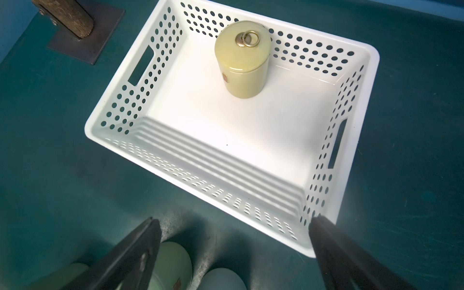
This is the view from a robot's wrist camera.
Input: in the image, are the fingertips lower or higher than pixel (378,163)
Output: The fingertips are lower in the image.
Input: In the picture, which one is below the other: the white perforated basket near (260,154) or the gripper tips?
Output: The gripper tips appear below the white perforated basket near (260,154) in the picture.
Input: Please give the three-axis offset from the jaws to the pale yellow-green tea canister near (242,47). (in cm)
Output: Move the gripper 1.3 centimetres right, 9.3 centimetres up and 18.8 centimetres forward.
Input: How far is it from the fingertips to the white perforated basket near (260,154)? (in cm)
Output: Estimated at 19.3 centimetres.
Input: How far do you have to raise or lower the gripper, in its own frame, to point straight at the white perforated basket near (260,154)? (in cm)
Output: The up/down offset of the white perforated basket near (260,154) from the tool axis, in the tool frame, is 5.9 centimetres down.
